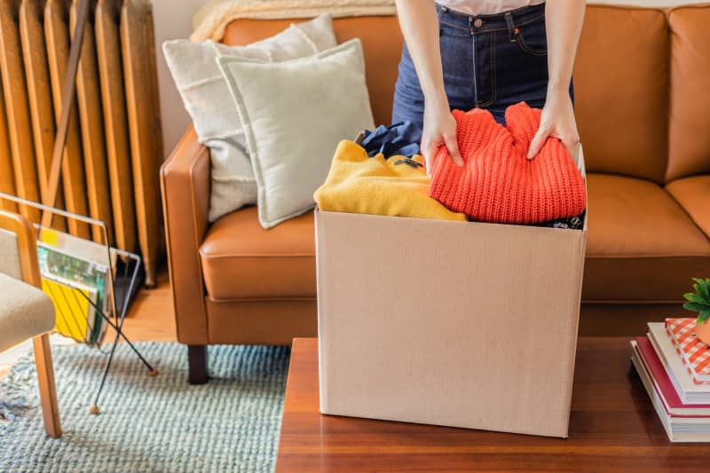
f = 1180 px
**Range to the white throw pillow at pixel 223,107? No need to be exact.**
Approximately 2.8 m.

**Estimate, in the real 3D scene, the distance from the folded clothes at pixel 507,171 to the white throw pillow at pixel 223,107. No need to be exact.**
Approximately 1.1 m.

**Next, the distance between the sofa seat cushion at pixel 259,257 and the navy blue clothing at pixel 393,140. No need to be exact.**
Approximately 0.7 m.

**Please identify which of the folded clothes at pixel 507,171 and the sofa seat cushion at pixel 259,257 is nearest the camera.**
The folded clothes.

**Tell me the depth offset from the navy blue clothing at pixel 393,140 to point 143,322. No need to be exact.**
Approximately 1.1 m.

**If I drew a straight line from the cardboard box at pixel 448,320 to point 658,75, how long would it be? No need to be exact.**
Approximately 1.5 m.

